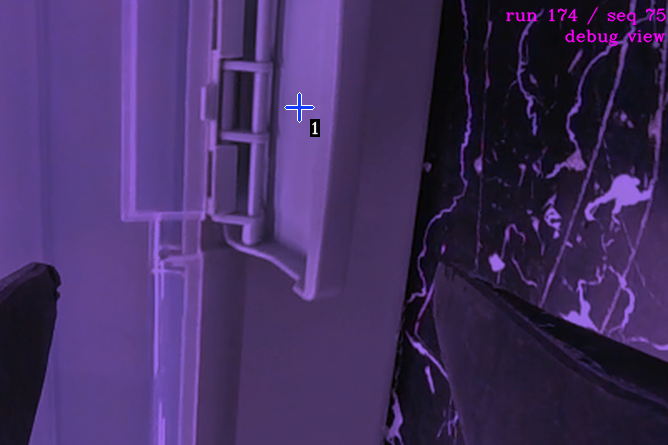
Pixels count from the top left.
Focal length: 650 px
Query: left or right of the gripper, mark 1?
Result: Right, as far as I can tell.
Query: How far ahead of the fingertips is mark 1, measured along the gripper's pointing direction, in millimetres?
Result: About 50 millimetres, forward only.
